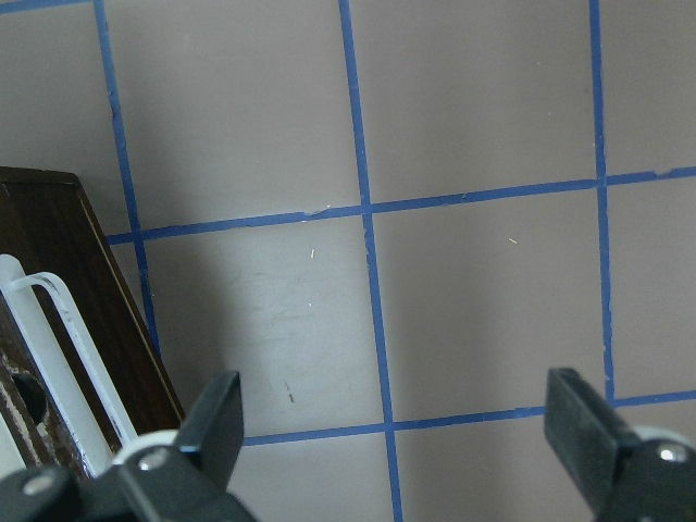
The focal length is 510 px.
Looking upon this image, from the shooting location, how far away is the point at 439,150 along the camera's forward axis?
0.504 m

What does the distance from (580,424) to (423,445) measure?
0.457 m

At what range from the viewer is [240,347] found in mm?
535

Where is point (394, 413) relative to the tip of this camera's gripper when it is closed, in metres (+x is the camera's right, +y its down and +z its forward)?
(0.029, 0.127, 0.385)

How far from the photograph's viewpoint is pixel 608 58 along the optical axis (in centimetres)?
49.0

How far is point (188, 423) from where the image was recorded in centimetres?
11.7

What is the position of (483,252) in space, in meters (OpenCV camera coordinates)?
(0.129, -0.006, 0.519)

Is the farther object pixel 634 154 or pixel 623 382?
pixel 623 382

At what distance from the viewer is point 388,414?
54.5 centimetres

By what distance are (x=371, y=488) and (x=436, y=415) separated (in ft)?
0.360

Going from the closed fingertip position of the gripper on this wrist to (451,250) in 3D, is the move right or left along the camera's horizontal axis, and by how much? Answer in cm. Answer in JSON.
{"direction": "right", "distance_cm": 8.5}

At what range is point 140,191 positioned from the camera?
513 millimetres

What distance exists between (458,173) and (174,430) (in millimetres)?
385

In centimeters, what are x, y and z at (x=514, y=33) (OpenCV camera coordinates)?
(15.2, -21.7, 48.7)

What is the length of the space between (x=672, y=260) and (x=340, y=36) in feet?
1.317

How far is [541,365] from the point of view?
1.756ft

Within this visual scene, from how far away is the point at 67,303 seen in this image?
365mm

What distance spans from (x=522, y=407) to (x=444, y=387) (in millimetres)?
87

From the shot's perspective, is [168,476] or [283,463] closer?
[168,476]

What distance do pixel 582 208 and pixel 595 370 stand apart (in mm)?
172

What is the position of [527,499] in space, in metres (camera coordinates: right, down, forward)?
(0.188, 0.264, 0.558)

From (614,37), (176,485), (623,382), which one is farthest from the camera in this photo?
(623,382)

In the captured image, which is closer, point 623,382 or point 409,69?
point 409,69

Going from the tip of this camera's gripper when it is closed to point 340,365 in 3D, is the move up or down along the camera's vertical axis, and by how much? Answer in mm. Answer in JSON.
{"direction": "down", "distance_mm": 74}

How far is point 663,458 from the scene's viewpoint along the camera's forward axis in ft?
0.321

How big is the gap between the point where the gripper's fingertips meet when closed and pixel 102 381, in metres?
0.295

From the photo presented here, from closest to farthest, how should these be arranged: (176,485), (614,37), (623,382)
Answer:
(176,485) → (614,37) → (623,382)
